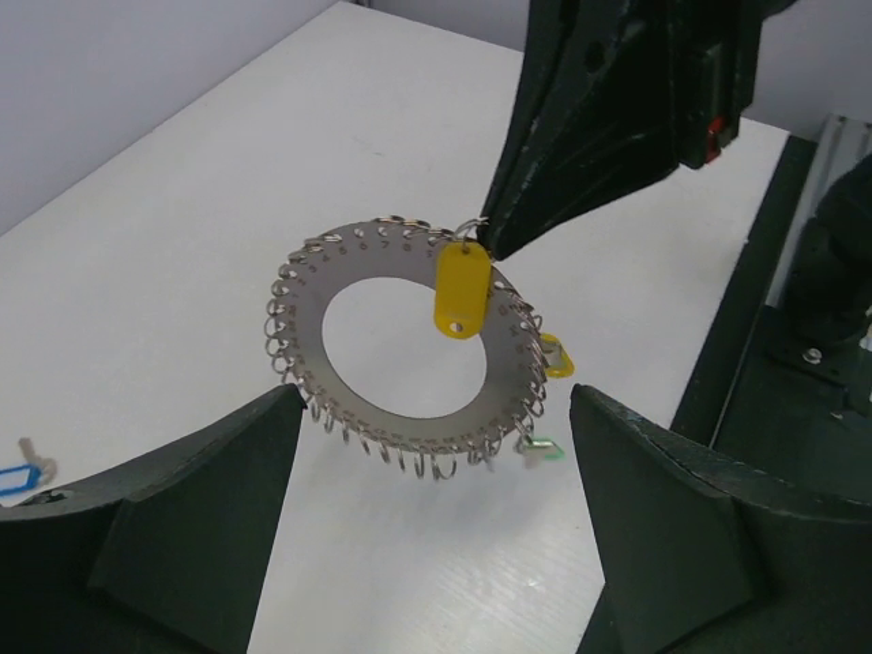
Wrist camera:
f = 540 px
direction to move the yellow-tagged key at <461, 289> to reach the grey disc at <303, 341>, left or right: left
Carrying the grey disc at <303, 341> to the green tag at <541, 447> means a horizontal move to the right in the frame.
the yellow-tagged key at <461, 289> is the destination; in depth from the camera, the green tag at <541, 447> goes closer
